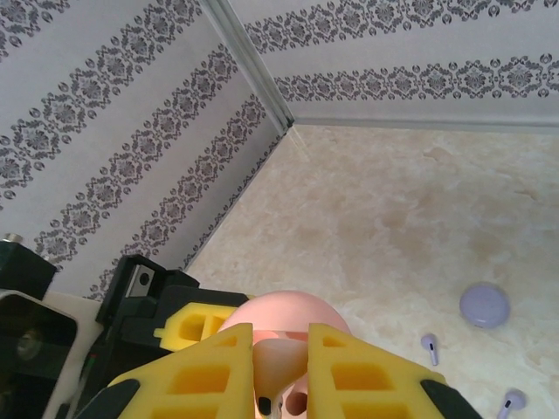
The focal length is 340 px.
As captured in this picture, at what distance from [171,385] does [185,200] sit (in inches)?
28.03

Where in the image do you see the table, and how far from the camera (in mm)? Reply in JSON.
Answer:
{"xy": [393, 201], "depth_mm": 562}

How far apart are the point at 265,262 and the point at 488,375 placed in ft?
1.19

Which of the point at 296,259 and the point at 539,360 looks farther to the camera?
the point at 296,259

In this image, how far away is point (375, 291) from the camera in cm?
48.4

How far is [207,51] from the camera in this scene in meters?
0.71

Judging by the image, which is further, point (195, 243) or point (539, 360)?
point (195, 243)

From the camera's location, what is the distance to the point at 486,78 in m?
0.53

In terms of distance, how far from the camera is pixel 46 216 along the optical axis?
0.57m

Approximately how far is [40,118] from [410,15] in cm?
59.3

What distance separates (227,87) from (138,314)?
0.71 m

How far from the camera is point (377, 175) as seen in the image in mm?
612

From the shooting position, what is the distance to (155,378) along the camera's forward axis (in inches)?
2.55

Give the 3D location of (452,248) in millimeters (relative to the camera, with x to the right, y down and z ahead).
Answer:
(236, 48, 468)

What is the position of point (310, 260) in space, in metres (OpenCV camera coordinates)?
(0.051, 0.078, 0.571)

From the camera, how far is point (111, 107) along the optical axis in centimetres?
60.4

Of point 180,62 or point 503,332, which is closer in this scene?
point 503,332

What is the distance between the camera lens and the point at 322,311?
4.61 inches
